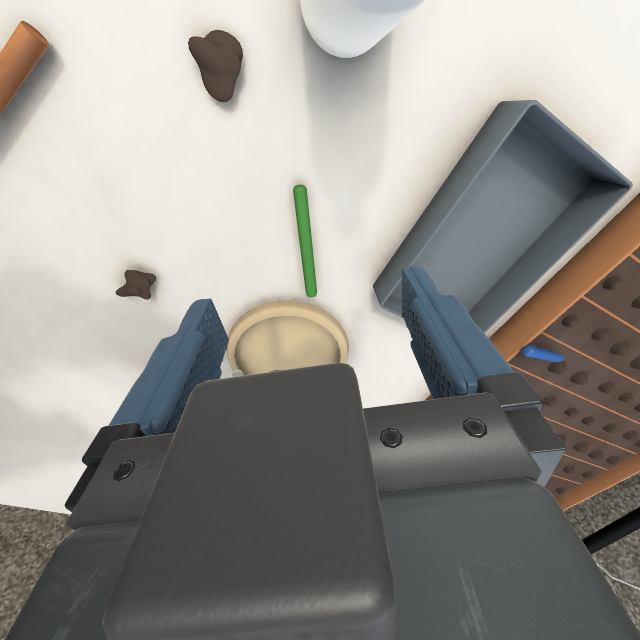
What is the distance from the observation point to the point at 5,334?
367 millimetres

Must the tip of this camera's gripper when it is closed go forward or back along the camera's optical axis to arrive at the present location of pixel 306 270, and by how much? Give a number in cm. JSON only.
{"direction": "forward", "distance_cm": 16.8}

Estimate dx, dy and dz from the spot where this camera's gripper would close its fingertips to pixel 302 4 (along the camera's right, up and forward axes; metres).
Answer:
(-0.006, 0.197, 0.039)

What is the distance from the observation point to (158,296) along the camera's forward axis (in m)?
0.35

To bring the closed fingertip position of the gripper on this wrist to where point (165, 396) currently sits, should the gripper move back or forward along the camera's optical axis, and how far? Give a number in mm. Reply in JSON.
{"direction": "back", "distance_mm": 56}

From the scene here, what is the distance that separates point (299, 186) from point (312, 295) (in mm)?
115

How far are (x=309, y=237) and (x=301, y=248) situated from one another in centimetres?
1.4

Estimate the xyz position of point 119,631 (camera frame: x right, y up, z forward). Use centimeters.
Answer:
(-2.0, -3.2, 3.1)

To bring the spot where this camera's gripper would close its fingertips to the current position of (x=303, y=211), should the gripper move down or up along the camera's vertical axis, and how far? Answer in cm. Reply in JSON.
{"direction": "up", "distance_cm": 9.6}

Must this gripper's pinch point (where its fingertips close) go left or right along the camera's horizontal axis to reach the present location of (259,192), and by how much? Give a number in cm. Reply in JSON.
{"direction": "left", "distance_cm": 5.2}

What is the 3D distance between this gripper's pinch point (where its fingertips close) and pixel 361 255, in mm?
192

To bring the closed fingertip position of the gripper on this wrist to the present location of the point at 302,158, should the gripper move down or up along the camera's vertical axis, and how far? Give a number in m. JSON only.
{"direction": "up", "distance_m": 0.139}

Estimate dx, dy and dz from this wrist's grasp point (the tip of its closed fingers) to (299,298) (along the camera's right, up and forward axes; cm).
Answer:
(-1.9, 1.8, 20.1)

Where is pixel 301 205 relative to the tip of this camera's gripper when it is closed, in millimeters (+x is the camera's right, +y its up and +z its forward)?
(-12, 101, 129)

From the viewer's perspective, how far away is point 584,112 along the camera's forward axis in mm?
266

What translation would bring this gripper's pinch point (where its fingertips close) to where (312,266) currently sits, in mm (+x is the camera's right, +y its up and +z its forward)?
(-3, 50, 166)

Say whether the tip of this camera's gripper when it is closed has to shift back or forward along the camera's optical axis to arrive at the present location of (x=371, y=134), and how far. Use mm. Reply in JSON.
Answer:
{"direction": "forward", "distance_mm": 109}

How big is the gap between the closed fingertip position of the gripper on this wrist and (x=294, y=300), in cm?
20.4

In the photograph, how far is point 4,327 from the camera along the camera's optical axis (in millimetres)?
362
